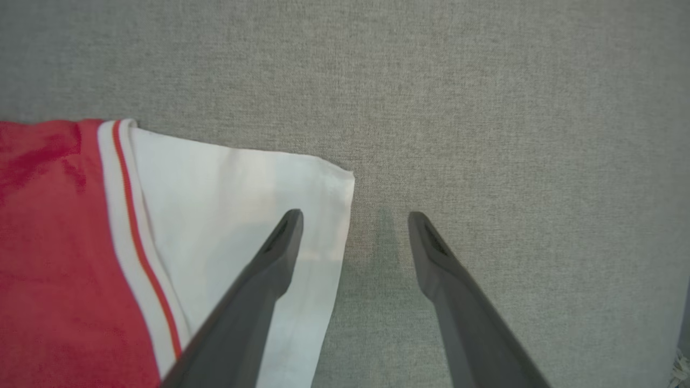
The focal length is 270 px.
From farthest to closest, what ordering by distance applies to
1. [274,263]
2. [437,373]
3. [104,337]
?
1. [437,373]
2. [104,337]
3. [274,263]

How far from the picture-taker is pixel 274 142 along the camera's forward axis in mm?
143

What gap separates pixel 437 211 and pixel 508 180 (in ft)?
0.161

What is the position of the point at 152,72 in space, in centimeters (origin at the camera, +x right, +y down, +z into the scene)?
(-10.1, -6.4, 13.6)

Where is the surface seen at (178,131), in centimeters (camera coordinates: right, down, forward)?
(-8.7, -3.2, 13.8)

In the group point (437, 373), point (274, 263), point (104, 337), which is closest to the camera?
point (274, 263)

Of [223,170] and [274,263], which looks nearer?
[274,263]

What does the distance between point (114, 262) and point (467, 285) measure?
0.505 ft

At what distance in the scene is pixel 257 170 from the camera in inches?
5.44

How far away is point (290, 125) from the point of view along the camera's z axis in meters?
0.144

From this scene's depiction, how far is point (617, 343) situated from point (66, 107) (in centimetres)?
38.0

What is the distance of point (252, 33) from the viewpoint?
142 millimetres

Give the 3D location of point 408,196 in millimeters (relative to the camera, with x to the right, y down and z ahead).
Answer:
(37, 2, 153)

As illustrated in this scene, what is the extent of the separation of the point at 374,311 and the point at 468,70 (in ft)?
0.501

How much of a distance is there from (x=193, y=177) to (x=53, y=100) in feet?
0.281

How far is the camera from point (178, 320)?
13.8cm

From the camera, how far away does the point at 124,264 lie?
0.414 ft

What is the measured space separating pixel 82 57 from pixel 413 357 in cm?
25.1

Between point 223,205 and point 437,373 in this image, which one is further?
point 437,373

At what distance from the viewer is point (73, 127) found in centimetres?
12.5

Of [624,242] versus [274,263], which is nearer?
[274,263]

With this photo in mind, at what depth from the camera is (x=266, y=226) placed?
0.143 metres

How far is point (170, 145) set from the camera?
13.4 centimetres
